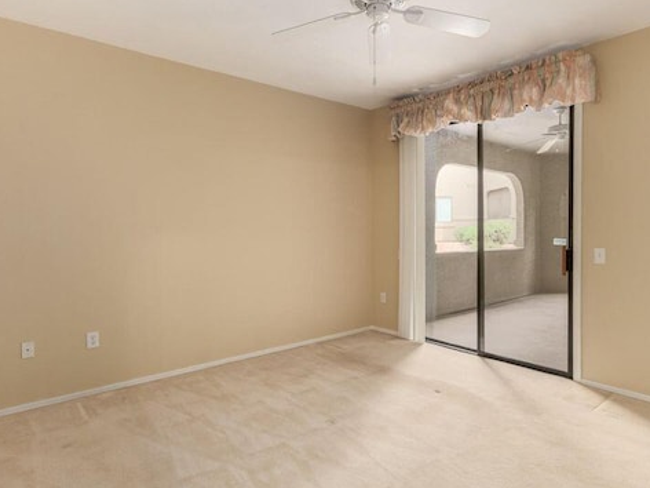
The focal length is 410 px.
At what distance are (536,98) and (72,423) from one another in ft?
13.1

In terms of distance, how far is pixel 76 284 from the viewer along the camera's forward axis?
3.15m

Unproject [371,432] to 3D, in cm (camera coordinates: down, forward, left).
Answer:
(114, 252, -29)

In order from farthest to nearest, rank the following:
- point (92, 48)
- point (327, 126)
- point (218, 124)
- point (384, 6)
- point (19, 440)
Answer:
1. point (327, 126)
2. point (218, 124)
3. point (92, 48)
4. point (19, 440)
5. point (384, 6)

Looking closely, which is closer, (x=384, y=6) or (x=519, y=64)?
(x=384, y=6)

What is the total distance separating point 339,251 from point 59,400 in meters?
2.75

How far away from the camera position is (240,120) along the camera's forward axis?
3.89 meters

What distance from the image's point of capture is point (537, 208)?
3453mm

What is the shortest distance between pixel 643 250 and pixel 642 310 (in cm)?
43

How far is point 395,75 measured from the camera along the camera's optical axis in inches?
147

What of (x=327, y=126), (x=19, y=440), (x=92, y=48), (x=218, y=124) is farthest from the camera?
(x=327, y=126)

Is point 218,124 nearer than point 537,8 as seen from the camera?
No

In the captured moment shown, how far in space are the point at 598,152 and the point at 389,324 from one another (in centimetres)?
276

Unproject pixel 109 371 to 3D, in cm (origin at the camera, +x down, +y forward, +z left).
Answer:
(96, 331, 162)

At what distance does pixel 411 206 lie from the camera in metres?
4.38

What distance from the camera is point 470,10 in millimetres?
2557

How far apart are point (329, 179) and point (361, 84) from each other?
3.47ft

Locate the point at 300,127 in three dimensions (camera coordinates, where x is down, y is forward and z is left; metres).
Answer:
(-1.21, 4.30, 0.24)

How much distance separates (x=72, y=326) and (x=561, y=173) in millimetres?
3943

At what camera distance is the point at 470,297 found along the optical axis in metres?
4.16

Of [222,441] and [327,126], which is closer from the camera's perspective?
[222,441]

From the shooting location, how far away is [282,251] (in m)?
4.23

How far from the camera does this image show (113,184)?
330 centimetres
